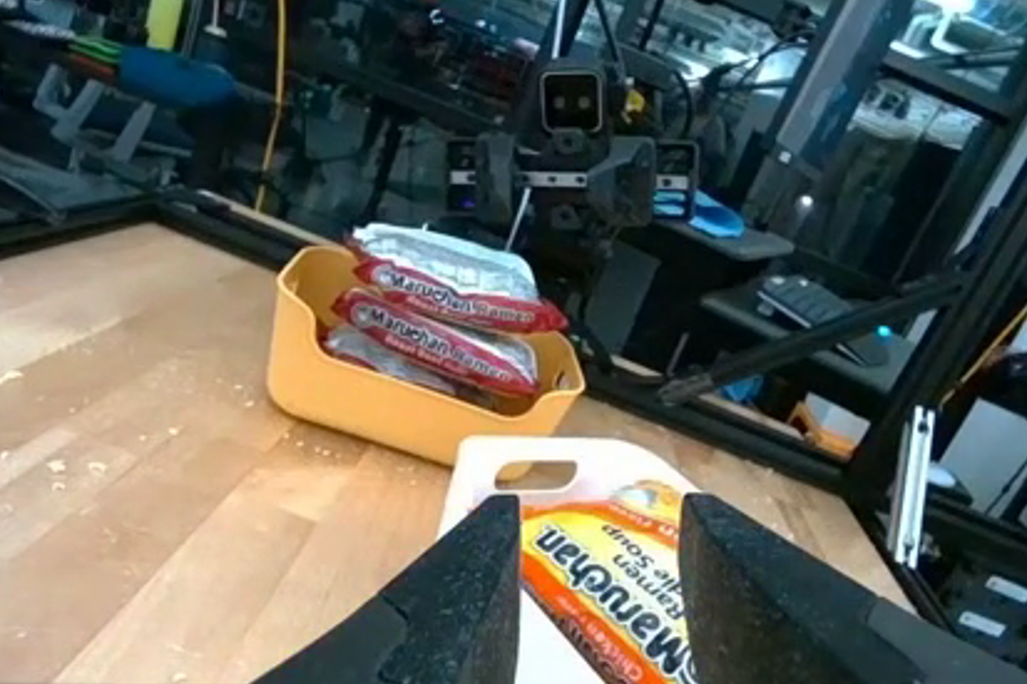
Does a leftward nudge carry the yellow bin located at (329, 391) away from the centre or toward the centre of the image?
away from the centre
Is the strip of image to the left of the yellow bin located at (329, 391) wider than the strip to its right?
no
A gripper starting at the camera moves straight at a fixed speed. Which of the red-and-silver packet located at (456, 279) or the orange Maruchan noodle packet located at (600, 573) takes less time to reach?
the orange Maruchan noodle packet
Were the photo printed and hung upside down on a wall, which of the red-and-silver packet located at (456, 279) or the orange Maruchan noodle packet located at (600, 573) would be seen nearer the ceiling?
the orange Maruchan noodle packet
Ranked by vertical place in the image, with rank 1 nearest the top edge, which of the orange Maruchan noodle packet located at (600, 573) or the red-and-silver packet located at (456, 279) has the higher-numbered rank?
the orange Maruchan noodle packet
